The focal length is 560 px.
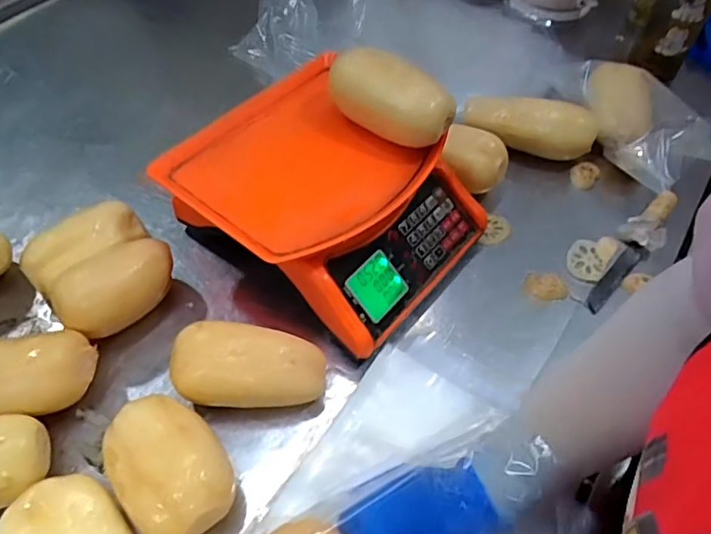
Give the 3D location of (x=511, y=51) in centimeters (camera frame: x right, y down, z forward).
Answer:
(25.1, -34.6, 90.6)

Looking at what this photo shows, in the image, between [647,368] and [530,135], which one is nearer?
[647,368]

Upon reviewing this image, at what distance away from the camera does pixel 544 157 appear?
75.0 cm

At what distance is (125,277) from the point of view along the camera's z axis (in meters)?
0.549

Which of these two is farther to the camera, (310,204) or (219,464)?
(310,204)

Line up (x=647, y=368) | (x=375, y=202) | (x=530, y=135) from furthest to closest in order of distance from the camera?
(x=530, y=135) → (x=375, y=202) → (x=647, y=368)

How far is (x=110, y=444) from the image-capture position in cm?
47.1

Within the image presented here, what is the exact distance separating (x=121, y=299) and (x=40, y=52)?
556 millimetres

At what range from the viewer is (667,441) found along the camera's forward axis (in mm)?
281

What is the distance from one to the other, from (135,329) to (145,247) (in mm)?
88

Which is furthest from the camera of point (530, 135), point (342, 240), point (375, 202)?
point (530, 135)

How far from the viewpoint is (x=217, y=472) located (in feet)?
1.484

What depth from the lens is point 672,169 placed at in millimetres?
657

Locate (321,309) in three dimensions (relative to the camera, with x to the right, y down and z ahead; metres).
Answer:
(-0.034, 0.042, 0.565)

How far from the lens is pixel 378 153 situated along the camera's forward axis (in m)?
0.597

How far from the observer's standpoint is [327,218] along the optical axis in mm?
599

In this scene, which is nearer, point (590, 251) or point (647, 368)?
point (647, 368)

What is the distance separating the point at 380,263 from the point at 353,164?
4.44 inches

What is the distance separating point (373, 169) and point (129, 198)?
32.0 cm

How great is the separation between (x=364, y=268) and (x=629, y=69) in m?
0.467

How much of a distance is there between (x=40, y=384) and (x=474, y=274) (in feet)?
1.490

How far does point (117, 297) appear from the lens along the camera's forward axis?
0.546 m

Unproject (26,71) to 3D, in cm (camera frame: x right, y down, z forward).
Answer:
(-49.7, -29.5, 85.1)
